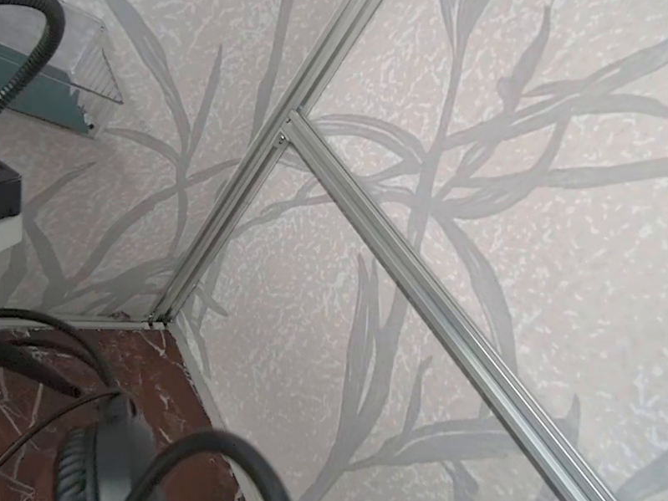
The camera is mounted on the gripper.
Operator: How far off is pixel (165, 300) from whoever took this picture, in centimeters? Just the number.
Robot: 97.0
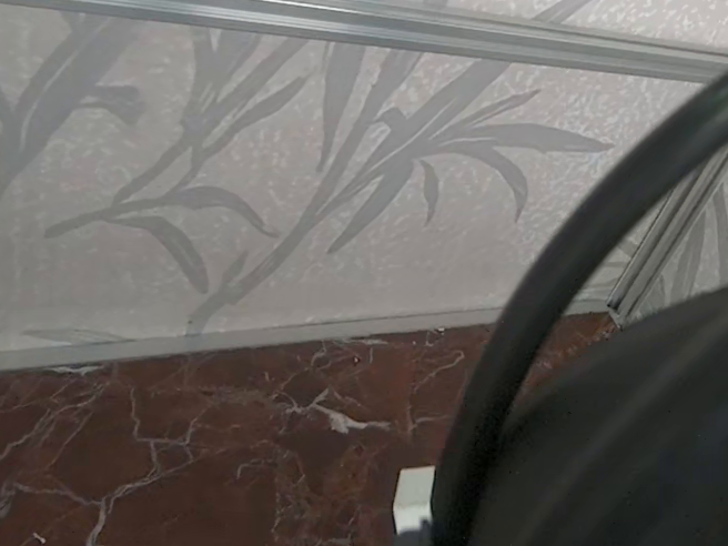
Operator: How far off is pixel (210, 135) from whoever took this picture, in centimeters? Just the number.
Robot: 70.0
